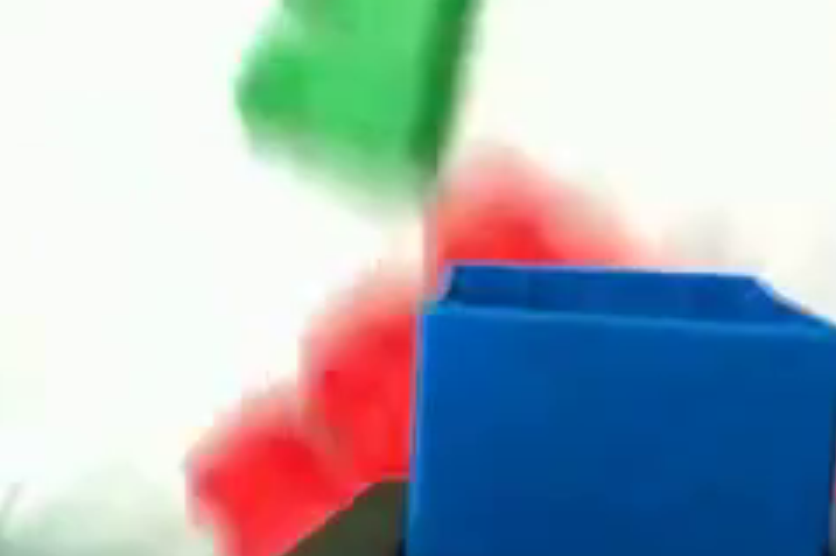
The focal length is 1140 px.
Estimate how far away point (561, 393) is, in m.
0.081
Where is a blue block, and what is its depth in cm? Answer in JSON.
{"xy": [627, 540], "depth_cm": 8.3}
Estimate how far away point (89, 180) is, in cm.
24.4
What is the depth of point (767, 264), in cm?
23.9
